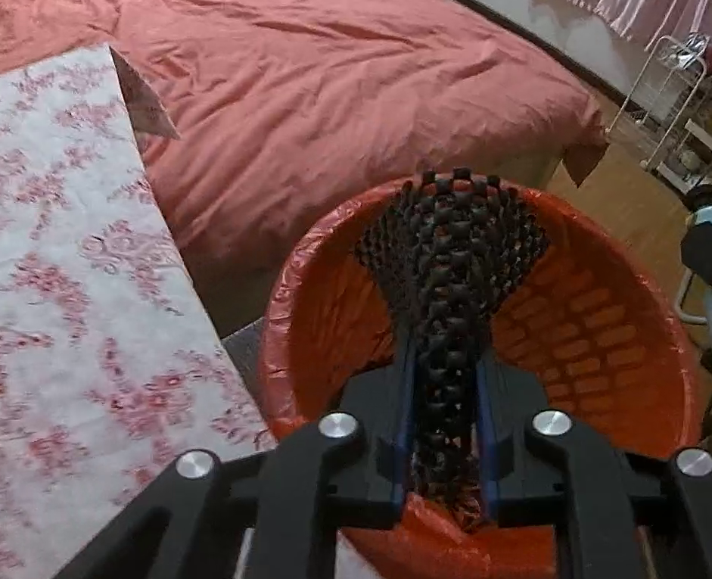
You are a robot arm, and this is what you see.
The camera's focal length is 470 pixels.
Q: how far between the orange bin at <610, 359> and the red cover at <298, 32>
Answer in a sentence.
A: From the orange bin at <610, 359> to the red cover at <298, 32> it is 977 mm.
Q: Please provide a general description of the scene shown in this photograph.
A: A dark gripper holds a black, mesh-like woven item over a round red-orange bin in what appears to be a bedroom. A bed with a salmon-coloured cover lies behind the bin, and a surface covered with white and pink floral fabric is on the left. A white-framed rack and part of a pink curtain are visible at the upper right.
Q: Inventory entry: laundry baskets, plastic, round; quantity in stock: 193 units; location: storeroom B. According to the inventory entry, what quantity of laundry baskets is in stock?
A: 193 units
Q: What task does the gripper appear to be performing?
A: Placing or lifting a black woven item at a bin
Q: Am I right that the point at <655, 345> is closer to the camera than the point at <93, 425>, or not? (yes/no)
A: No.
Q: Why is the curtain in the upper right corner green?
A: The curtain in the upper right corner is pink, not green.
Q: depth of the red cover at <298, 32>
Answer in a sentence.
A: From the viewpoint of this photo, the red cover at <298, 32> is 966 mm away.
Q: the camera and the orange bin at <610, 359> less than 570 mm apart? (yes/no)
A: Yes.
